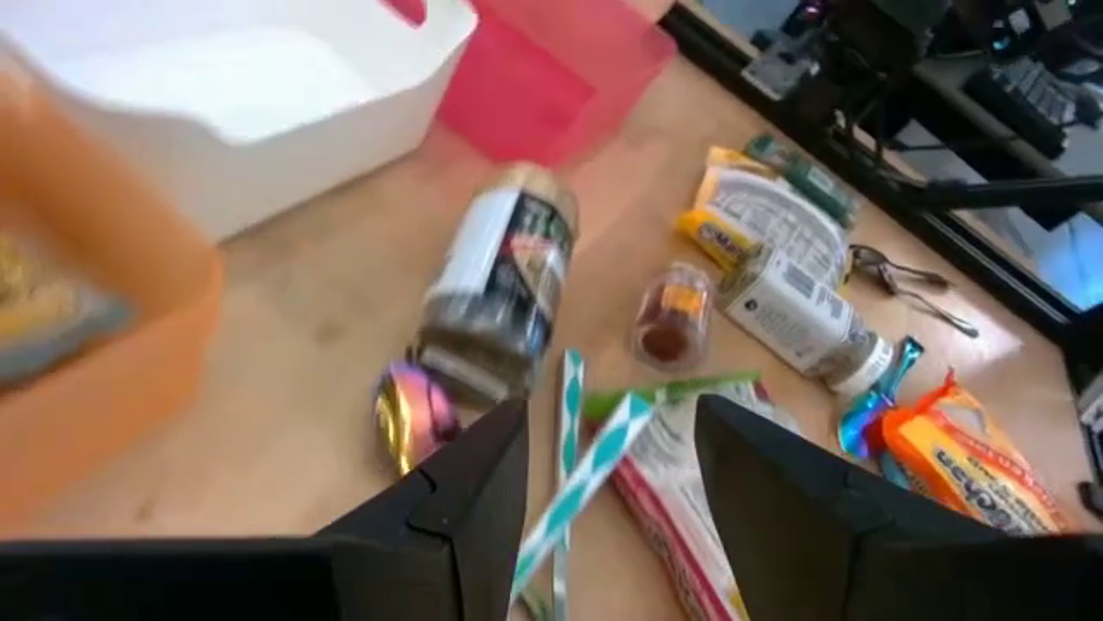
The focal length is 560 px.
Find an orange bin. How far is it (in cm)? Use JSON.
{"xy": [78, 204], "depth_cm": 19.2}
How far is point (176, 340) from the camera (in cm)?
16.5
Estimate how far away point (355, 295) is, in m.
0.26
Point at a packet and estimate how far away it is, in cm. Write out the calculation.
Position in the image: (748, 213)
Opposite edges: (697, 194), (843, 264)
Apparent span = √((843 - 697)² + (264 - 194)²) = 162 px
Real span ≈ 11.6 cm
Depth = focal length · real span / apparent span = 560 · 11.6 / 162 = 40.1 cm
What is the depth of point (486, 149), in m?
0.36
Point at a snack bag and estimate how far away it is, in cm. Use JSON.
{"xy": [959, 459], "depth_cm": 32.8}
